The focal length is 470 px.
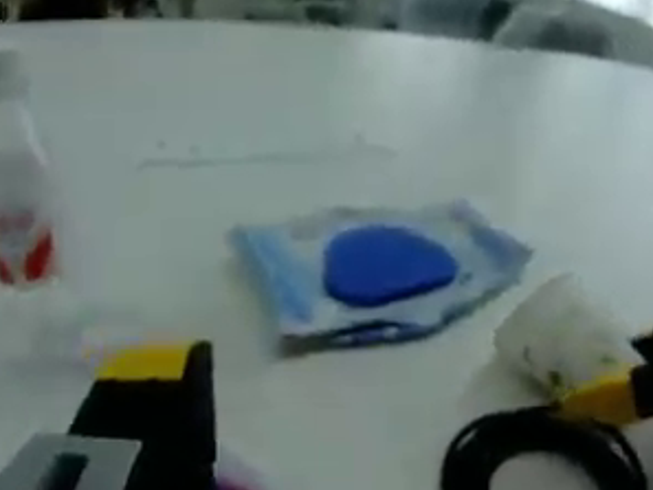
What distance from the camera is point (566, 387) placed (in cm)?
23.7

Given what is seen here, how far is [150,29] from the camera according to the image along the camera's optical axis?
2.655ft

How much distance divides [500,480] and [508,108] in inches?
25.94

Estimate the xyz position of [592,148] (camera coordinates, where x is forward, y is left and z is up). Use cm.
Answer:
(62.8, -41.0, 14.3)

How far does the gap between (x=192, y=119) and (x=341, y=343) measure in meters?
0.347

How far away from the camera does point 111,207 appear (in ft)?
1.221

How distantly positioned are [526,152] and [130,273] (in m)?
0.507

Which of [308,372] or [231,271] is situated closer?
[308,372]

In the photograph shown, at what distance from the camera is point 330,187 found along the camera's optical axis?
1.469ft

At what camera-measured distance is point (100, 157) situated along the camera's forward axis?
0.429 m

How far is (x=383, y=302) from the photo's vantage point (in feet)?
1.059

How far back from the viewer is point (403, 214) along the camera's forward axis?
1.316 feet

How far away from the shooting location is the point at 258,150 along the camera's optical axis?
48.6 cm

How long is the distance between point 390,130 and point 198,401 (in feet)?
1.715

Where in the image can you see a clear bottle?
[5, 179]

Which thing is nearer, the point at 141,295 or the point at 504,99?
the point at 141,295

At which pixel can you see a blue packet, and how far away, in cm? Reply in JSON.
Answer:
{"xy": [383, 269], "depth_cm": 34.1}

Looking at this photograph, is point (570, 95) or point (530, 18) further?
point (530, 18)

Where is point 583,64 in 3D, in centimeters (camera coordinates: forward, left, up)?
(123.7, -80.3, 56.6)
